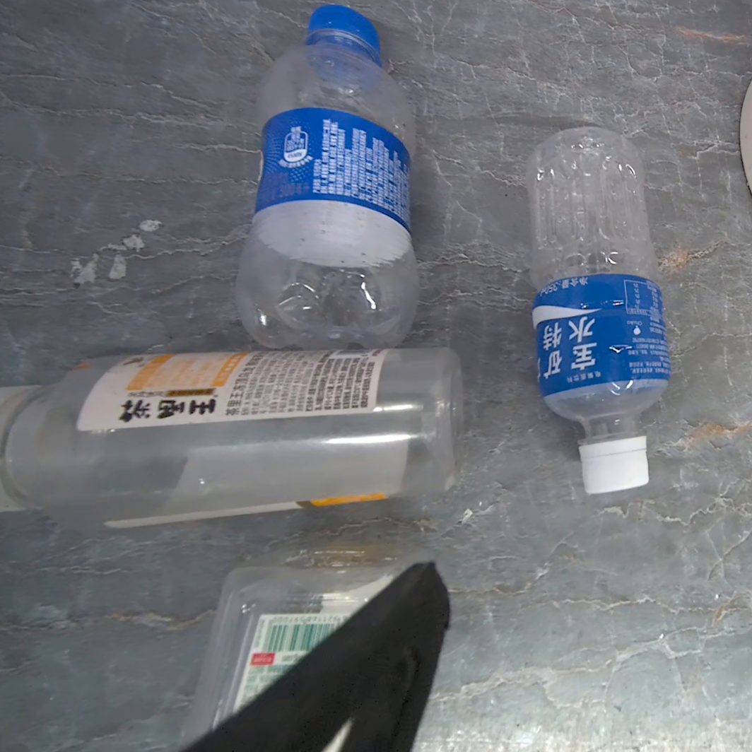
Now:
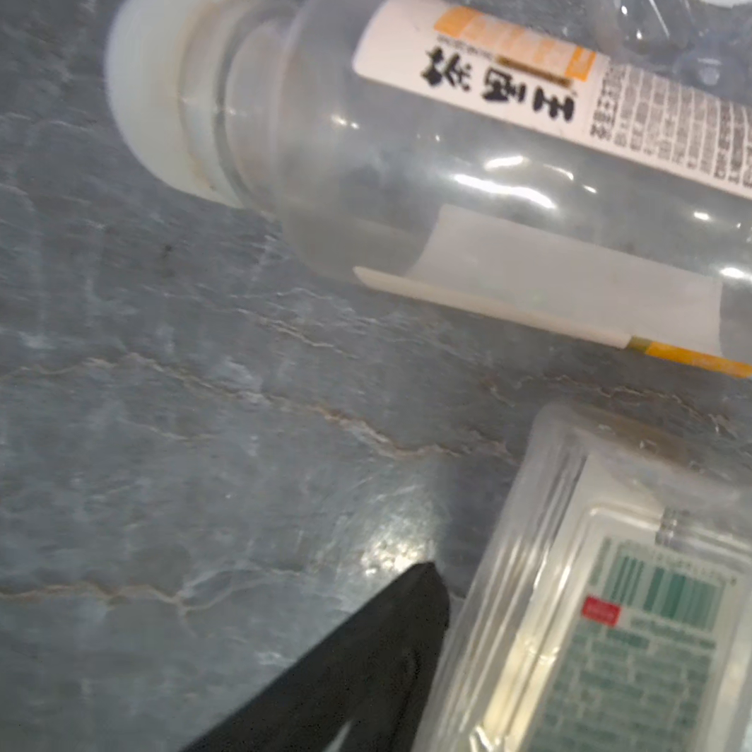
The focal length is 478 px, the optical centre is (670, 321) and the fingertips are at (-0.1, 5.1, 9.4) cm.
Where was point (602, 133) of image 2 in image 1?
[233, 412]
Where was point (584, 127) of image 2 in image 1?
[222, 412]
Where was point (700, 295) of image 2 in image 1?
[320, 470]
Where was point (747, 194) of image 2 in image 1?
[327, 413]
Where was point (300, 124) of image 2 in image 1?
[49, 464]
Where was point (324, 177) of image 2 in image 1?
[71, 484]
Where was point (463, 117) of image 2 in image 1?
[147, 431]
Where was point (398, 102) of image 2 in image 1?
[108, 436]
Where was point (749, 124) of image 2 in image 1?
[332, 372]
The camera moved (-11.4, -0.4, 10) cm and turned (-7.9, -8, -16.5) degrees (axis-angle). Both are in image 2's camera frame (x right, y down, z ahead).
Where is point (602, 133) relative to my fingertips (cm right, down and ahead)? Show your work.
In image 1: (233, 412)
Lens distortion: small
With the camera's turn undone = (233, 412) rotated by (7.9, 8, 16.5) degrees = (344, 235)
Disparity in x = 344 - 602 = -258 px
Pixels from centre = 344 - 670 = -326 px
Depth = (focal length * move right - pixels from centre * move ahead) / disparity = (478 * (-11.4) - (-326) * 10) / (-258) = (-5449.2 - (-3260)) / (-258) = -2189.2 / (-258) = 8.5 cm
Right of the camera ~ -1.2 cm
Down from the camera ~ -3.1 cm
From the fingertips = (right, down, depth) - fingertips = (-1.2, -3.1, 8.5) - (-0.1, 5.1, 9.4) = (-1.1, -8.2, -0.9) cm
Between the fingers? no
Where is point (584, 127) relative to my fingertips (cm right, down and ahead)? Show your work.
In image 1: (222, 412)
Lens distortion: small
With the camera's turn undone = (222, 412) rotated by (7.9, 8, 16.5) degrees = (335, 232)
Disparity in x = 335 - 584 = -249 px
Pixels from centre = 335 - 670 = -335 px
Depth = (focal length * move right - pixels from centre * move ahead) / disparity = (478 * (-11.4) - (-335) * 10) / (-249) = (-5449.2 - (-3350)) / (-249) = -2099.2 / (-249) = 8.4 cm
Right of the camera ~ -1.5 cm
Down from the camera ~ -3.2 cm
From the fingertips = (right, down, depth) - fingertips = (-1.5, -3.2, 8.4) - (-0.1, 5.1, 9.4) = (-1.4, -8.3, -1.0) cm
Between the fingers? no
